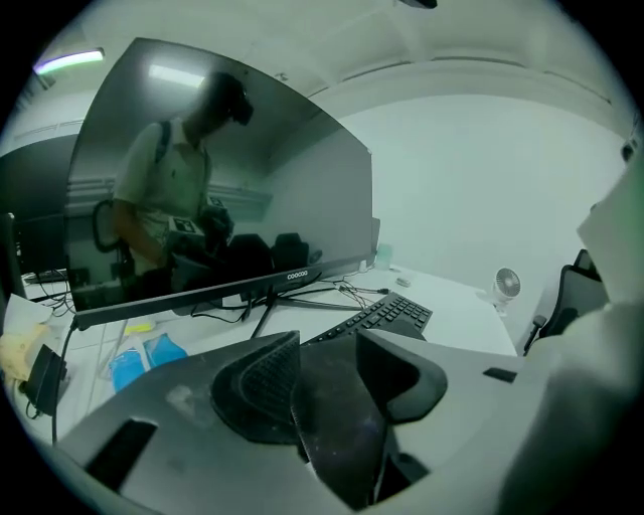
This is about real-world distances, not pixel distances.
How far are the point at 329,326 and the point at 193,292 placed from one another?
0.772ft

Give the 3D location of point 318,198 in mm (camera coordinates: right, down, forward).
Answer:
(-12, -109, 276)

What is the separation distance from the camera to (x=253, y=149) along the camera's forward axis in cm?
17.0

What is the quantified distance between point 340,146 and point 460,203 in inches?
27.43

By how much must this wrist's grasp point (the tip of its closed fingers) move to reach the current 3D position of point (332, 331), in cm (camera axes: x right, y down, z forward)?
(0.5, 7.3, 13.1)

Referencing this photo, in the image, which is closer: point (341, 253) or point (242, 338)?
point (242, 338)

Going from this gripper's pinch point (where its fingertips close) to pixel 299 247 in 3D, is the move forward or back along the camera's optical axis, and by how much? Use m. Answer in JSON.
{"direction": "forward", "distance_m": 0.145}

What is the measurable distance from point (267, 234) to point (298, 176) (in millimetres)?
113

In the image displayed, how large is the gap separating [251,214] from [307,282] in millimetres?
293

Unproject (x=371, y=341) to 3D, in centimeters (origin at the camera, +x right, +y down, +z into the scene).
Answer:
(2.5, 4.5, 7.3)

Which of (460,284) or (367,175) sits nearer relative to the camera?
(367,175)

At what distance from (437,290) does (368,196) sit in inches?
18.03

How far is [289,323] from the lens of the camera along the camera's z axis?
0.275m

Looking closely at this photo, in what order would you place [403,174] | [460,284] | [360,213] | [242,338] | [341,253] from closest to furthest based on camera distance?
1. [242,338]
2. [341,253]
3. [360,213]
4. [460,284]
5. [403,174]

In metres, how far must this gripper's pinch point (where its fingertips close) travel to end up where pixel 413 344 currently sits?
0.062

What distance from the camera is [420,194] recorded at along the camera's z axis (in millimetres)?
722

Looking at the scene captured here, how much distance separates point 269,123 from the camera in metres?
0.178

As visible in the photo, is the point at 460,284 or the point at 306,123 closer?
the point at 306,123

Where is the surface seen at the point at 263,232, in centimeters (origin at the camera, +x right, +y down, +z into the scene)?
(-8.6, -3.3, 20.1)

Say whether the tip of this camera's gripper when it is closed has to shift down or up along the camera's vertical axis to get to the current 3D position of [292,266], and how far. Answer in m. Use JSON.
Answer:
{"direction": "up", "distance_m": 0.037}

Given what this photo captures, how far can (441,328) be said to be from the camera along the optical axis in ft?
0.943

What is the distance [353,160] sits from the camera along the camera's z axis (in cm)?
35.7

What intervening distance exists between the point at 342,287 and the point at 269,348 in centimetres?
41.3

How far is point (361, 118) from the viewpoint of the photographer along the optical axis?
87.8cm

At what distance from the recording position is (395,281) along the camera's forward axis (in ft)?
1.899

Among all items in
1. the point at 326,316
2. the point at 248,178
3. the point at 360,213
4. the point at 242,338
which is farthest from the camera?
the point at 360,213

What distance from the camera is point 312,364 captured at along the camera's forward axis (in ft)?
0.540
